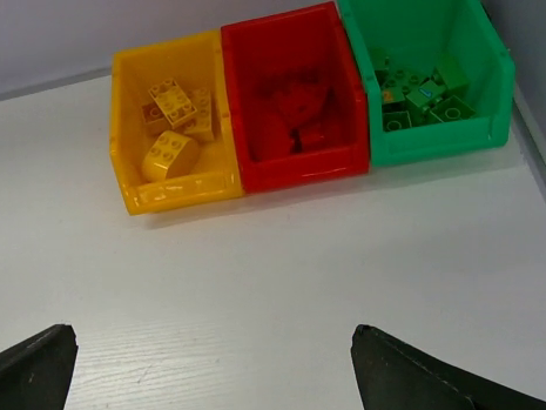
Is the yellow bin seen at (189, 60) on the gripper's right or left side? left
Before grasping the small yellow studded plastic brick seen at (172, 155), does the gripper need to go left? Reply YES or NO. YES
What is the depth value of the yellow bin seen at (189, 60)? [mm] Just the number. 506
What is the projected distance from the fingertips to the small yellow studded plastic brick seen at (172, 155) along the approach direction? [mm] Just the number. 317
